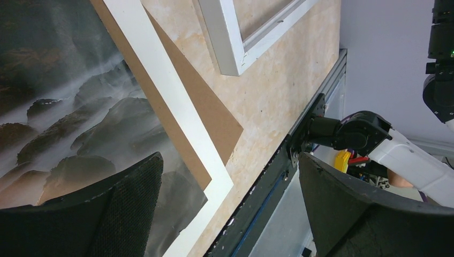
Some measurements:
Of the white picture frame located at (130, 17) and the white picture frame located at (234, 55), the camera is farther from the white picture frame located at (234, 55).
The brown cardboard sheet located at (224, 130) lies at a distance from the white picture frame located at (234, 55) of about 9.4 cm.
